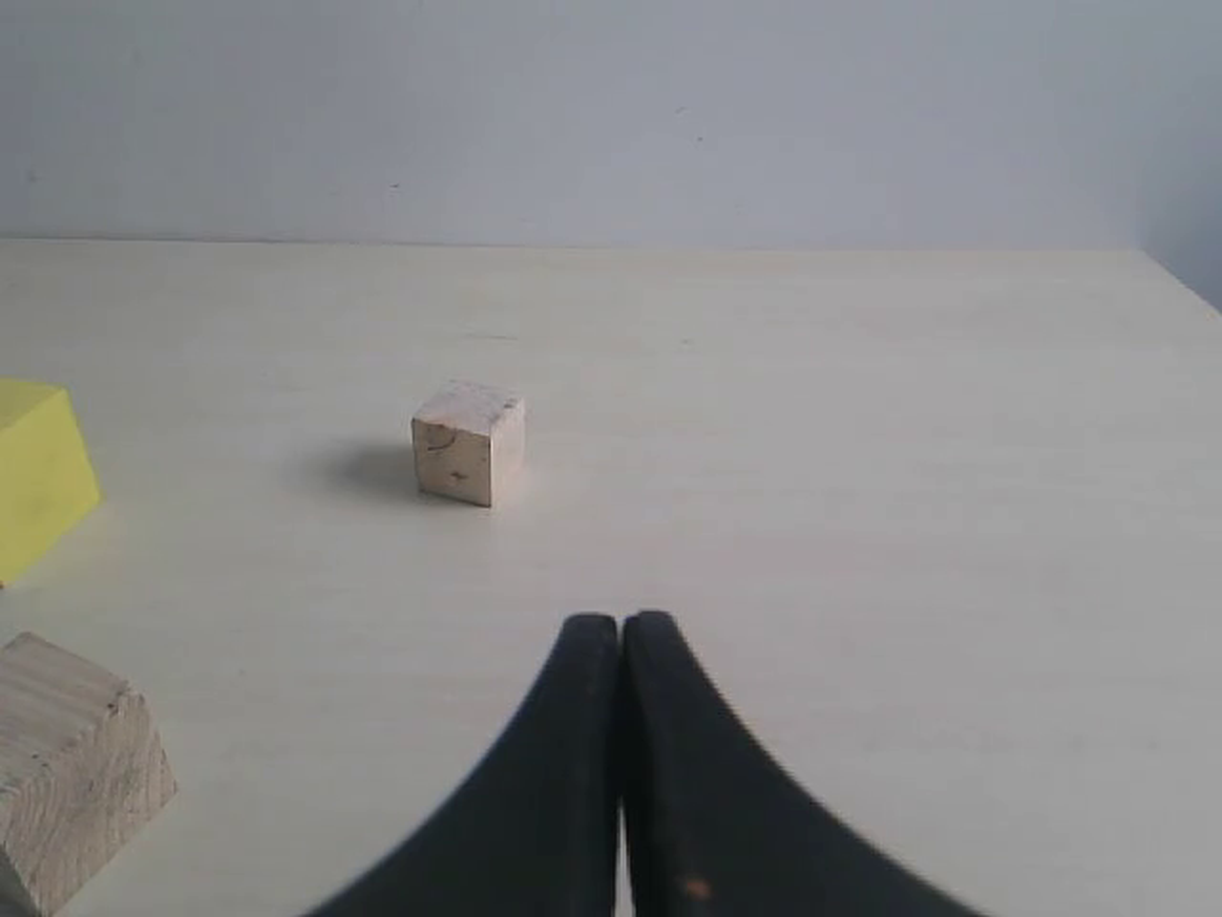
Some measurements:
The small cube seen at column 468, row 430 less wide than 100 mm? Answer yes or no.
Yes

